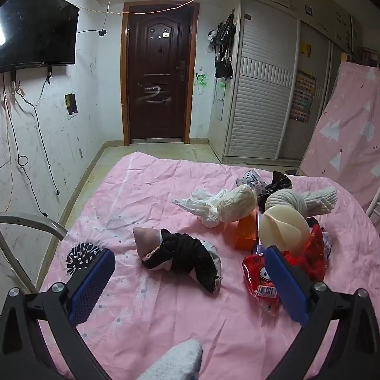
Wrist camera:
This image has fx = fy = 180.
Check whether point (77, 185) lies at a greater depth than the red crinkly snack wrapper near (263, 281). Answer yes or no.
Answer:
yes
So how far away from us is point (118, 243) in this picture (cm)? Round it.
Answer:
20 cm
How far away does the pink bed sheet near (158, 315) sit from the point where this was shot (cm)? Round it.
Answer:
14 cm
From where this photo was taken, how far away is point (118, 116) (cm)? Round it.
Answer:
208 cm
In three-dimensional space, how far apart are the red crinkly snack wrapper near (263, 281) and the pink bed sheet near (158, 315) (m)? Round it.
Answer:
0.11 m
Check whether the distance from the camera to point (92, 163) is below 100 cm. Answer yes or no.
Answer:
no
